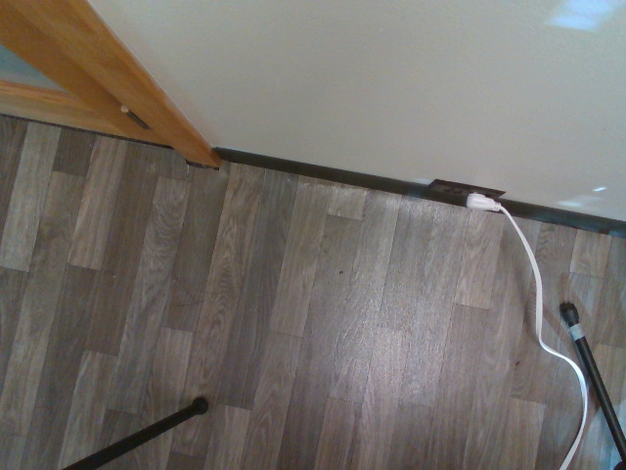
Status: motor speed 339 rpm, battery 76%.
Work out how far the surface at (10,425) is from the camera's viewpoint. 130 cm
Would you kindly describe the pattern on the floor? The floor has a pattern of staggered planks in mixed grey-brown shades with visible grain.
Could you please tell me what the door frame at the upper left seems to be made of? Orange-brown wood, it seems.
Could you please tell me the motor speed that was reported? The reported motor speed is 339 rpm.
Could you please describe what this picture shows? The picture looks down at a grey-brown plank-patterned floor beside a pale wall with a dark baseboard, with a white cord plugged into a dark outlet, an orange-brown wooden frame at the upper left, and two dark rods reaching in from the lower edges.
need distance the white plug seen at (478,201) to the surface at (536,219) 18 cm
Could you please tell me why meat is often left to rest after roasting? Resting lets the juices settle back through the meat, so less is lost when it is carved.
